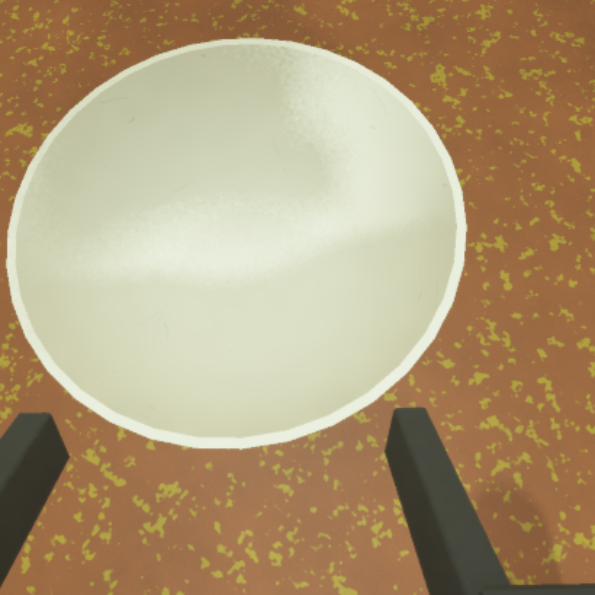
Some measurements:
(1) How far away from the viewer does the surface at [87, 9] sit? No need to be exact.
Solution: 25 cm.
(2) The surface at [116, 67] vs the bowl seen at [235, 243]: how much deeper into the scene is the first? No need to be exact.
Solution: 4 cm.
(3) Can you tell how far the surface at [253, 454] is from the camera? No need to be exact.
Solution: 15 cm.
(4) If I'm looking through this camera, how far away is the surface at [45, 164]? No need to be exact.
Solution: 14 cm.
